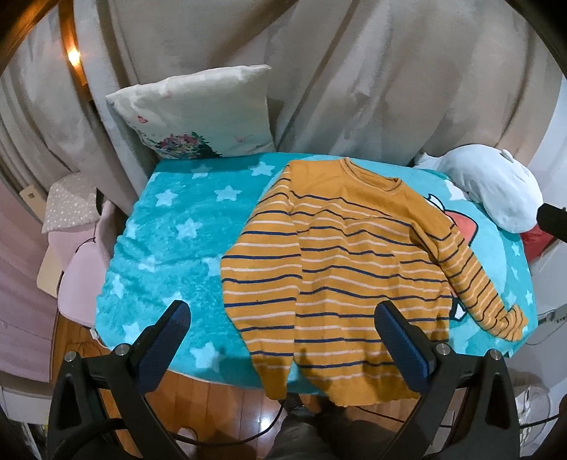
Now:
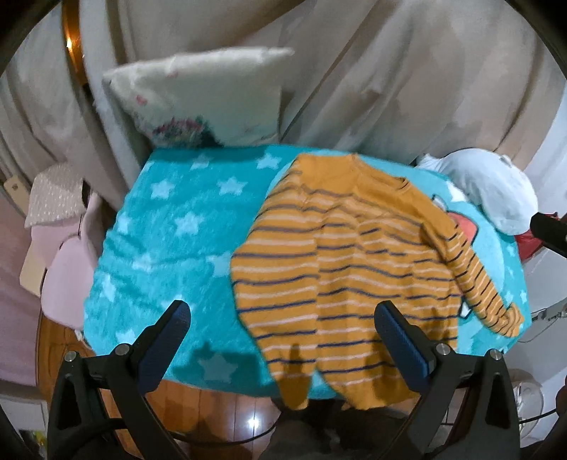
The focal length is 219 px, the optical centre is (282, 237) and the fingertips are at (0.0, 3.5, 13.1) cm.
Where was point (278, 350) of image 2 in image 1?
[260, 343]
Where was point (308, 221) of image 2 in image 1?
[295, 224]
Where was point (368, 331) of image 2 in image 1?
[349, 330]
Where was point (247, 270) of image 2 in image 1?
[235, 270]
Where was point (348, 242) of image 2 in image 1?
[334, 243]
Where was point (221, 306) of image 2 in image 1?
[213, 301]
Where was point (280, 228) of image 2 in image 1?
[267, 232]
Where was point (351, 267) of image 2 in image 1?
[332, 268]
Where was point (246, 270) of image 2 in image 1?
[234, 270]
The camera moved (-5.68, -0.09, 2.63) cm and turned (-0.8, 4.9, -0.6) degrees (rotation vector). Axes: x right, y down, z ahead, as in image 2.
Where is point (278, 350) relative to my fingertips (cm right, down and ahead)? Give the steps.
In image 1: (260, 343)
Lens distortion: small
Corrected for the turn = (260, 343) rotated by (0.8, -4.9, 0.6) degrees = (240, 340)
Parallax in x = 240 - 278 = -38 px
Pixels from centre = 240 - 282 = -42 px
Depth = (focal length * move right - pixels from centre * move ahead) / parallax = (219 * (-5.68) - (-42) * 2.63) / (-38) = (-1243.92 - (-110.46)) / (-38) = -1133.46 / (-38) = 29.8 cm
Right of the camera ≈ -0.5 cm
Down from the camera ≈ 17.0 cm
Offset = (right, down, depth) - fingertips = (-0.5, 17.0, 29.8) - (0.0, 3.5, 13.1) = (-0.5, 13.5, 16.7) cm
If I closed now, would that point be between the fingertips? no
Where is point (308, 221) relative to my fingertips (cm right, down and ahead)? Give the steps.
In image 1: (295, 224)
Lens distortion: small
Corrected for the turn = (295, 224) rotated by (0.8, -4.9, 0.6) degrees = (276, 221)
Parallax in x = 276 - 308 = -32 px
Pixels from centre = 276 - 282 = -6 px
Depth = (focal length * move right - pixels from centre * move ahead) / parallax = (219 * (-5.68) - (-6) * 2.63) / (-32) = (-1243.92 - (-15.78)) / (-32) = -1228.14 / (-32) = 38.4 cm
Right of the camera = (x - centre x) * depth / focal length = (308 - 282) * 38.4 / 219 = 4.6 cm
Down from the camera = (y - centre y) * depth / focal length = (221 - 237) * 38.4 / 219 = -2.8 cm
Offset = (right, down, depth) - fingertips = (4.6, -2.8, 38.4) - (0.0, 3.5, 13.1) = (4.6, -6.3, 25.3) cm
If I closed now, would that point be between the fingertips? no
